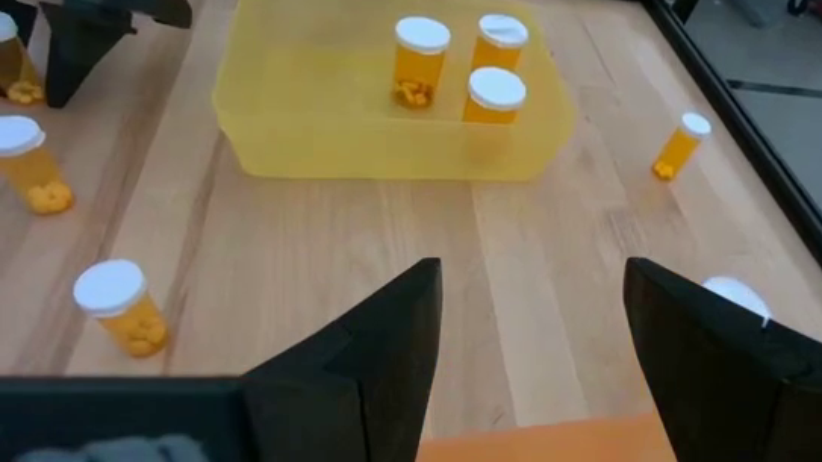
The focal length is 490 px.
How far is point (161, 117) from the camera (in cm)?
37.1
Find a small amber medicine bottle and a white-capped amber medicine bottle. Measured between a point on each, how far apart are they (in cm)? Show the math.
Small amber medicine bottle: at (420, 32), depth ~ 39.8 cm
White-capped amber medicine bottle: at (111, 294), depth ~ 22.0 cm
Gap across the image ~ 21.1 cm
Depth gap = 39.8 - 22.0 = 17.8 cm
Distance = sqrt(gap across the image**2 + depth gap**2) = sqrt(21.1**2 + 17.8**2) = 27.6 cm
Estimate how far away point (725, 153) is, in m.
0.499
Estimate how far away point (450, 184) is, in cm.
39.0
